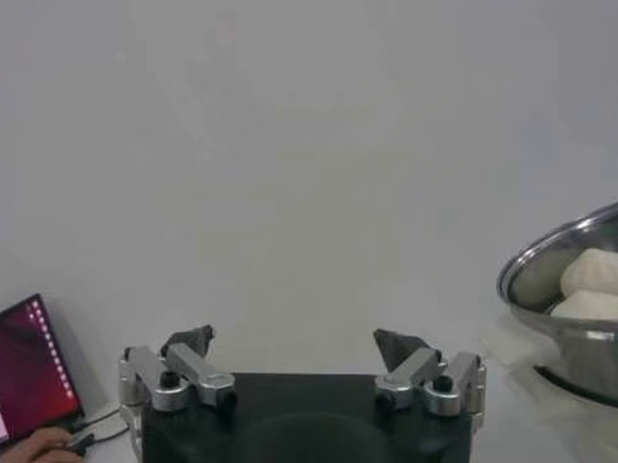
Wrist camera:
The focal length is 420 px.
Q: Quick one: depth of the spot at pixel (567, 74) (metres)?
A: From the lens, the spot at pixel (567, 74) is about 0.663 metres away.
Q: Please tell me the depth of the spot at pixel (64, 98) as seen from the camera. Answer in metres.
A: The spot at pixel (64, 98) has a depth from the camera of 0.754 metres.
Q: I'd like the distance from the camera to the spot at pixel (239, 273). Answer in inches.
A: In this image, the depth of the spot at pixel (239, 273) is roughly 29.9 inches.
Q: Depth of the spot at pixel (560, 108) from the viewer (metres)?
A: The spot at pixel (560, 108) has a depth from the camera of 0.671 metres.
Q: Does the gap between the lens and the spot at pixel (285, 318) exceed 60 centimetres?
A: yes
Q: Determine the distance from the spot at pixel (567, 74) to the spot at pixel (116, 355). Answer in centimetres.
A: The 3D distance between the spot at pixel (567, 74) and the spot at pixel (116, 355) comes to 93.7 centimetres.
